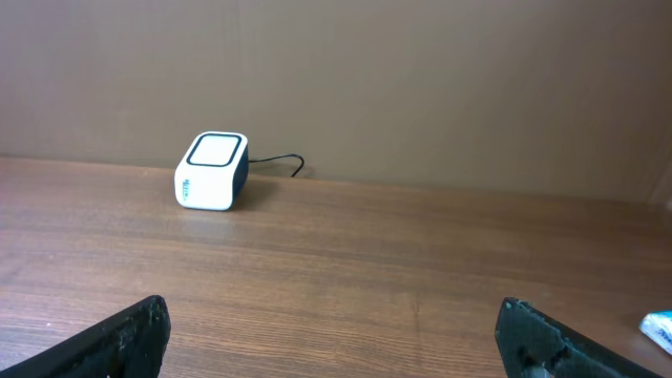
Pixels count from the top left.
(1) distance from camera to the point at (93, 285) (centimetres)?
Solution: 36.2 cm.
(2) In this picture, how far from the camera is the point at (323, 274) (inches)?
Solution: 15.6 in.
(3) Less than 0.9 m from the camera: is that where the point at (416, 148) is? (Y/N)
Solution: Y.
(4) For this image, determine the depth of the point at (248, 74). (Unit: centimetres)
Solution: 58.0 cm.
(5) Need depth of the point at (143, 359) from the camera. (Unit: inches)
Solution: 3.3 in.
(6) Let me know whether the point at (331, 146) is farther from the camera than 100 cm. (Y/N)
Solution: N.
